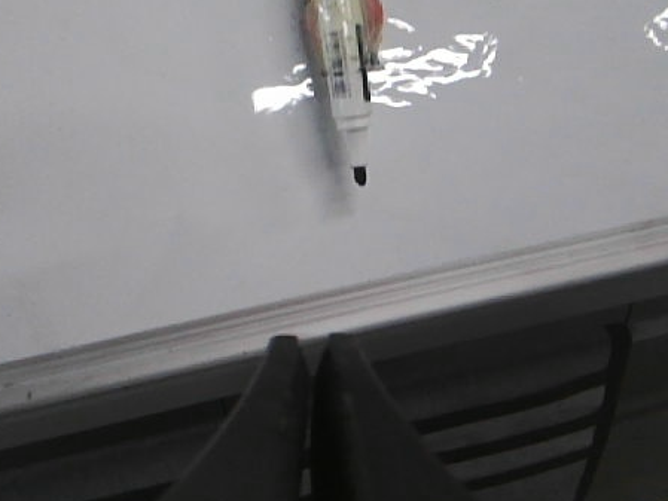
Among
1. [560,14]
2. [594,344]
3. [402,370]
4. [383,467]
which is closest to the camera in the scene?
[383,467]

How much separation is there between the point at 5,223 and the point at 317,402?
20.1cm

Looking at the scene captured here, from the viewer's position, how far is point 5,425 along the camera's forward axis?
0.276 metres

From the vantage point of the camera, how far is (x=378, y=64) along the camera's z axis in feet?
0.898

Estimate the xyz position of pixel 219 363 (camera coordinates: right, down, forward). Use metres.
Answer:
(-0.043, 0.042, 0.282)

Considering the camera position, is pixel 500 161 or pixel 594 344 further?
pixel 594 344

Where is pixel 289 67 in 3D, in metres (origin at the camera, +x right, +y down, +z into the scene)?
(-0.017, -0.069, 0.271)

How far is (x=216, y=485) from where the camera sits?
0.075 m

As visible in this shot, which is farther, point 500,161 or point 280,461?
point 500,161

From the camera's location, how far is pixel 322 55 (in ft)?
0.848

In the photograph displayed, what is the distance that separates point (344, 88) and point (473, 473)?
0.289m

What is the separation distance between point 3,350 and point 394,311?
146mm

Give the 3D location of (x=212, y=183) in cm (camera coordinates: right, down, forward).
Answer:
(-4.6, -2.5, 27.3)

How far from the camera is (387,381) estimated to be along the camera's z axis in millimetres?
381

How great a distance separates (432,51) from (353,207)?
0.068 meters

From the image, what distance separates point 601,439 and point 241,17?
13.71 inches

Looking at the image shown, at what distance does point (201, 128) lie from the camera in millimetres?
269

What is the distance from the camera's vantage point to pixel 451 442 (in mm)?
429

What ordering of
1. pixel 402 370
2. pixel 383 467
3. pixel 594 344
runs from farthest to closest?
pixel 594 344, pixel 402 370, pixel 383 467

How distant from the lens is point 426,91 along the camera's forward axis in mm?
282

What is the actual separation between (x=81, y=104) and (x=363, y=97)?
0.102 metres

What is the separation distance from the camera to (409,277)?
0.294m

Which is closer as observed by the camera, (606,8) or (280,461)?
(280,461)
